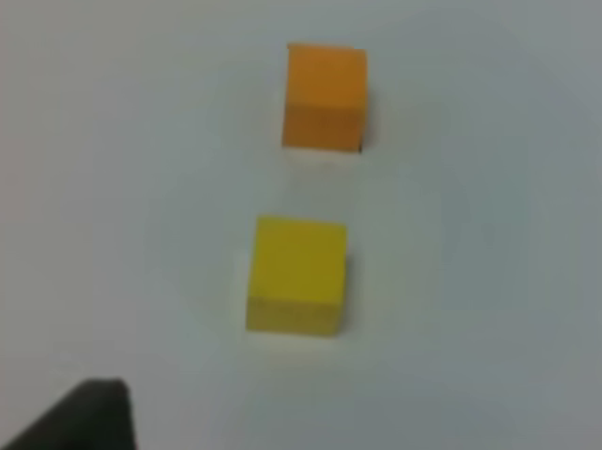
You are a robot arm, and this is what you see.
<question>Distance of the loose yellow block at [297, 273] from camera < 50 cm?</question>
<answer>Yep</answer>
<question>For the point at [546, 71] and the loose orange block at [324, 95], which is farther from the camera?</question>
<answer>Seen from the camera, of the point at [546, 71] and the loose orange block at [324, 95] the further one is the point at [546, 71].</answer>
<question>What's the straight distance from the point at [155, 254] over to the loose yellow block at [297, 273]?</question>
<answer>The actual distance between the point at [155, 254] and the loose yellow block at [297, 273] is close to 7.8 cm.</answer>
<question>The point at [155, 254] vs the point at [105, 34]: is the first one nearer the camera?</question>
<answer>Yep</answer>
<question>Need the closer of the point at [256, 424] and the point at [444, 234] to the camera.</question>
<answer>Out of the point at [256, 424] and the point at [444, 234], closest to the camera is the point at [256, 424].</answer>
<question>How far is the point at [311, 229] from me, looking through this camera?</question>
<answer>Judging by eye, the point at [311, 229] is 37.0 cm from the camera.</answer>
